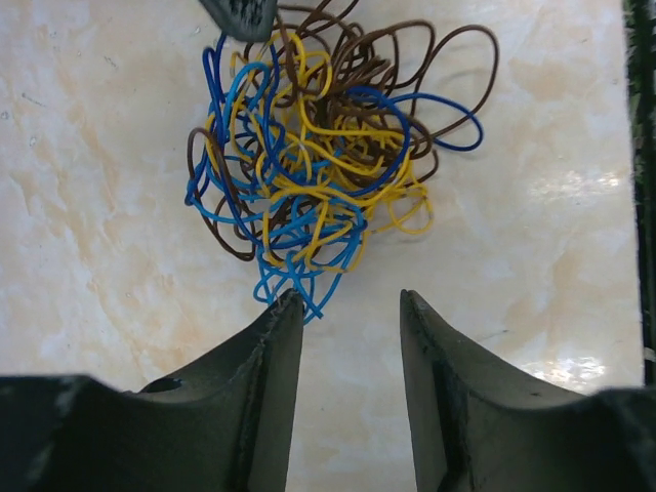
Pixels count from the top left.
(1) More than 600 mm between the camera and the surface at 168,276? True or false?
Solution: False.
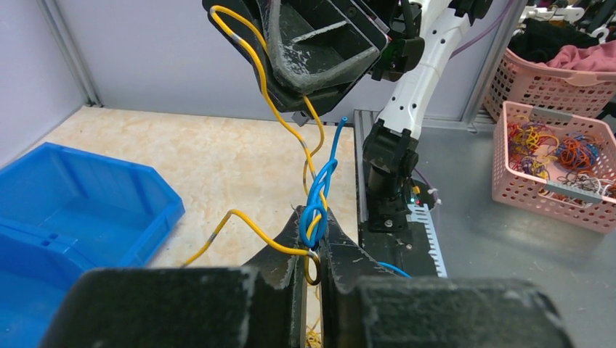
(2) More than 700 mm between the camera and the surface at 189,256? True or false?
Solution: False.
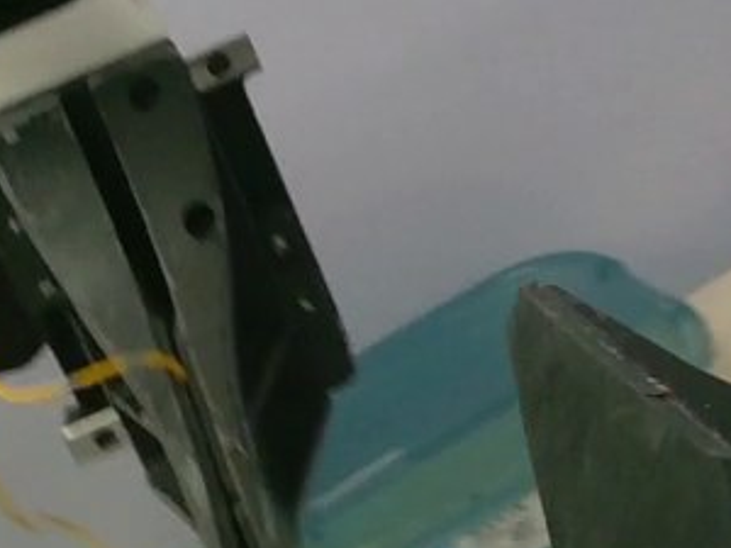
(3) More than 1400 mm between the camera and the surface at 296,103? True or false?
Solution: False.
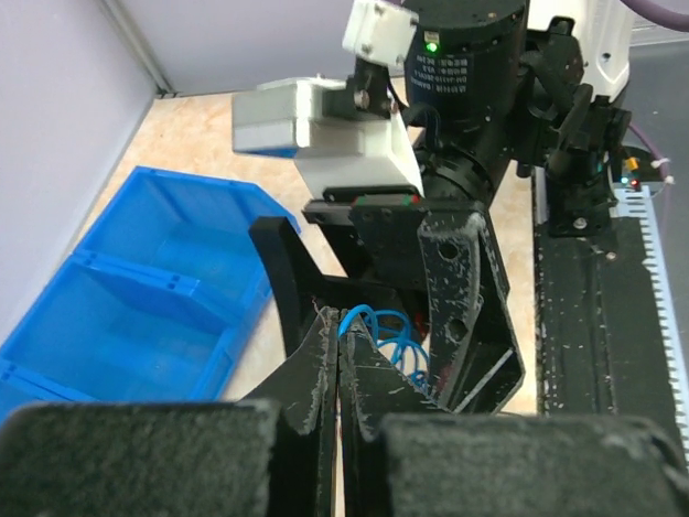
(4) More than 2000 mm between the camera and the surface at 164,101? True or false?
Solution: False.
